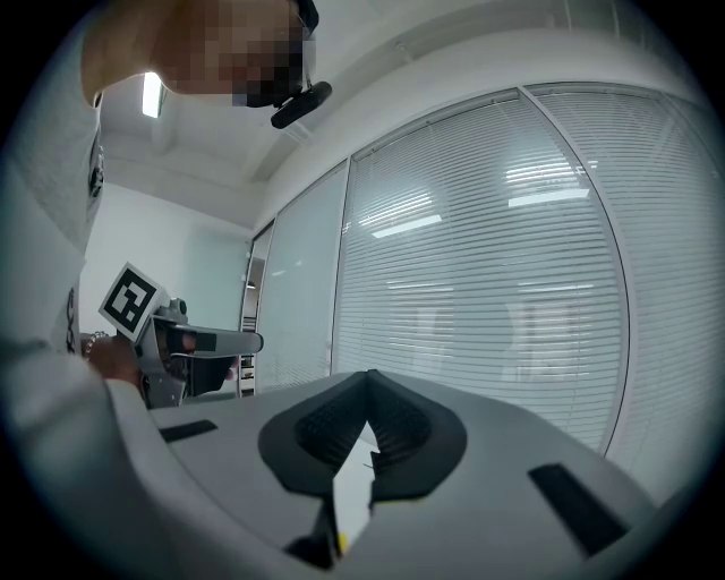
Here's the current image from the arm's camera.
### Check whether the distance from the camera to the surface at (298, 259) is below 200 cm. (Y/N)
Y

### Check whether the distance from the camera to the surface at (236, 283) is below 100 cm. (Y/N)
N

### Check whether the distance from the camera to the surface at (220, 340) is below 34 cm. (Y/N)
Y

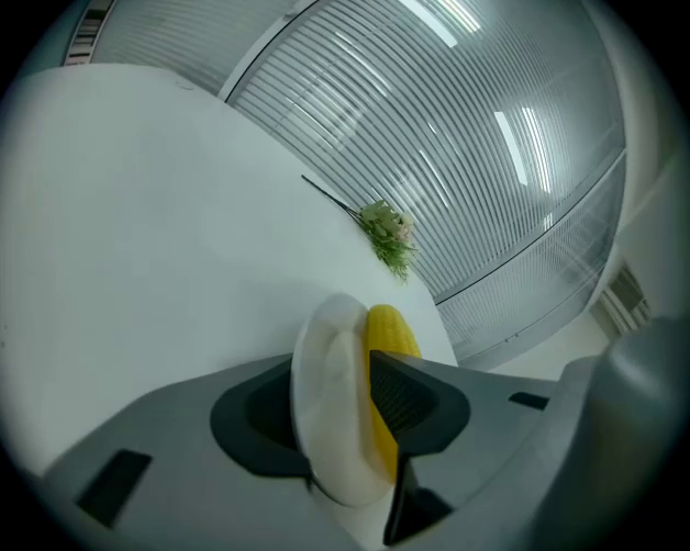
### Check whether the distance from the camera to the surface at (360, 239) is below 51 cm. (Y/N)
Y

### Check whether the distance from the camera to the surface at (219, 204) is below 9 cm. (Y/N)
N

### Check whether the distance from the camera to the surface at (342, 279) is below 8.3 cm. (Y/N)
N

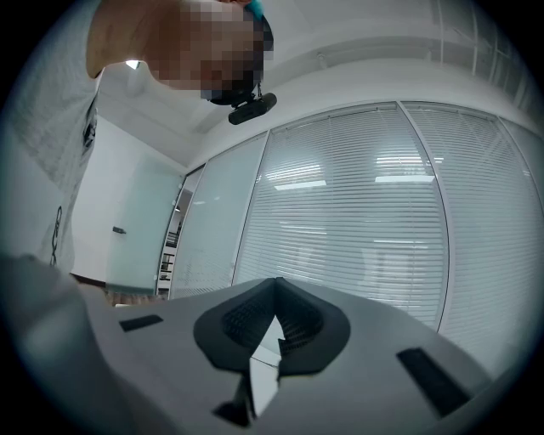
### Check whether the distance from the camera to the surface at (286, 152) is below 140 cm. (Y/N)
Y

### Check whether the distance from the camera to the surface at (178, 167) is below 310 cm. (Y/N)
Y

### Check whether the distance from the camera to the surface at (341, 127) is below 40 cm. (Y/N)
N

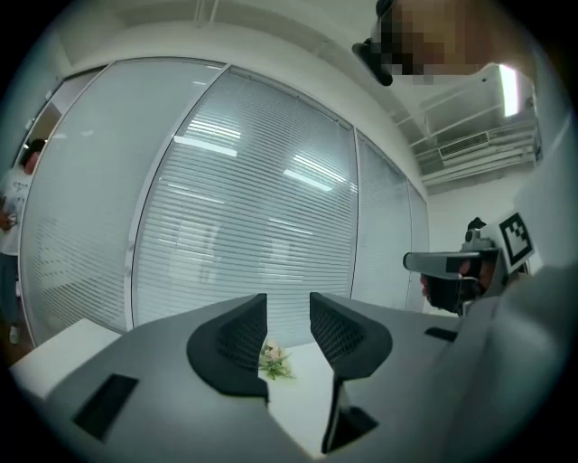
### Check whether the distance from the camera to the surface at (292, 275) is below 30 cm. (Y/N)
N

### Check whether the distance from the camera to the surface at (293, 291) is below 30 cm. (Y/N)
N

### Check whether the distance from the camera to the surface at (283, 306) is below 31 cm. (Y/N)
N

